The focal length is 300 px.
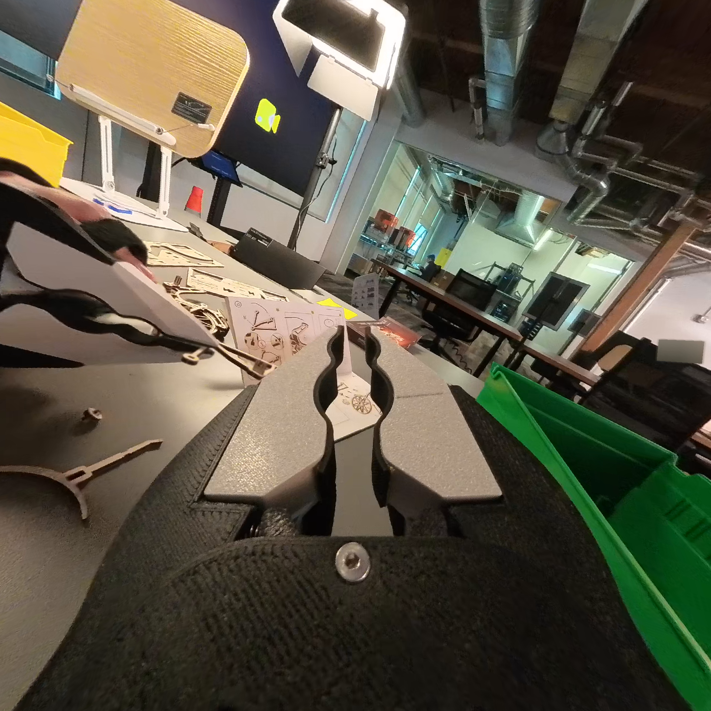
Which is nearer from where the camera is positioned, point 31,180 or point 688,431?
point 31,180

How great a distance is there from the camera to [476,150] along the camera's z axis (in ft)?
14.804

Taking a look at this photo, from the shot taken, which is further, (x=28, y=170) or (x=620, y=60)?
(x=620, y=60)

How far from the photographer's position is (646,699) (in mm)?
40

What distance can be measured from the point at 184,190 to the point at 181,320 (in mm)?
3446

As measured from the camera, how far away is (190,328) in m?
0.175

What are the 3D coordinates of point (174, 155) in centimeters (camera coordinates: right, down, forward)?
(-135.3, -149.8, 223.6)

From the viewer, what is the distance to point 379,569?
0.049 meters

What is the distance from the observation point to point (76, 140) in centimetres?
224.8

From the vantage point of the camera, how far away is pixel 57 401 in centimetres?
17.9

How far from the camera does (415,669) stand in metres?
0.040

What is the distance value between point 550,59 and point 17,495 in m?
4.847

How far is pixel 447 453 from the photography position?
0.241 ft

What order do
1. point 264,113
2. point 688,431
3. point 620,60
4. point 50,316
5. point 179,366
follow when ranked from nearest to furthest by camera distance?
point 50,316 < point 179,366 < point 688,431 < point 264,113 < point 620,60

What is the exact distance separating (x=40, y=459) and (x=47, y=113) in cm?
325.3

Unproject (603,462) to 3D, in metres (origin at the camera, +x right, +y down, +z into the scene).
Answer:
(0.276, 0.119, 0.332)

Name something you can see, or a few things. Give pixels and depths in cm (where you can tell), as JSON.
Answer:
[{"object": "white stand", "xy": [154, 73], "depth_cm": 55.4}, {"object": "yellow bin", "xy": [27, 142], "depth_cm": 36.2}, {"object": "stem", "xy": [73, 477], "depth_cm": 14.6}, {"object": "black box", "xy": [277, 257], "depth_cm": 75.1}, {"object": "green bin", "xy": [577, 481]}, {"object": "grey table", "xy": [146, 396], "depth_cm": 21.2}]

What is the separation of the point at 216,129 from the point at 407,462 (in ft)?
2.312
